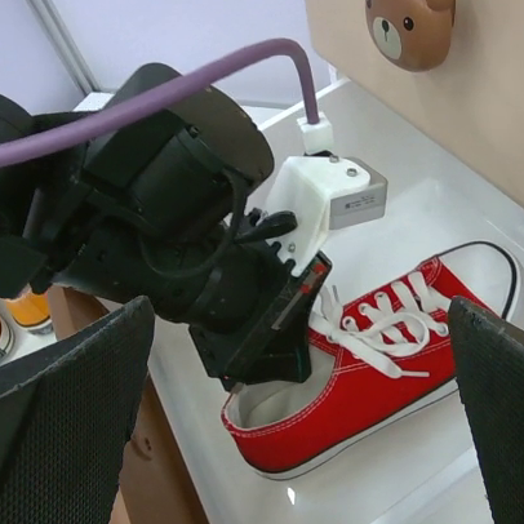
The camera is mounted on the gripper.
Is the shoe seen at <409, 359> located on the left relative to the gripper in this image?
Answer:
No.
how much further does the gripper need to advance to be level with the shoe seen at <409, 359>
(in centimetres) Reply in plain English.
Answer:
For the fingertips to be even with the shoe seen at <409, 359>, the arm must advance 7.5 centimeters.
